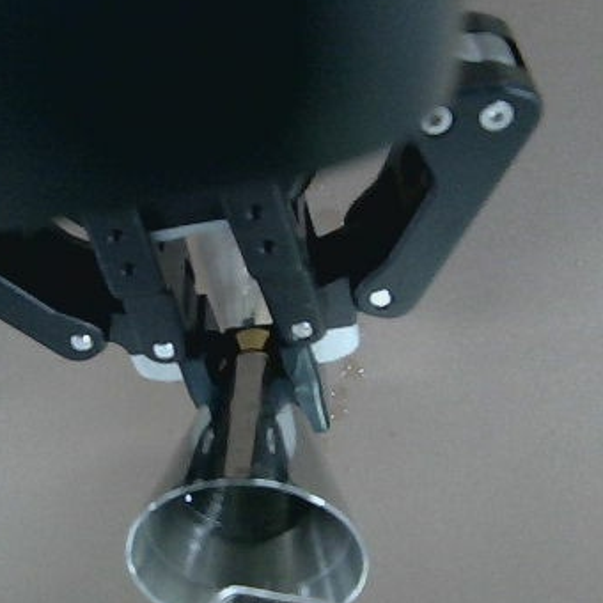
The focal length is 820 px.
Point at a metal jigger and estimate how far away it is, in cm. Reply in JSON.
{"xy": [245, 515], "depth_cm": 19.0}
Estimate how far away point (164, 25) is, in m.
0.056
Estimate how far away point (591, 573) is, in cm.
34.7
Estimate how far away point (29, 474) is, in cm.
36.0
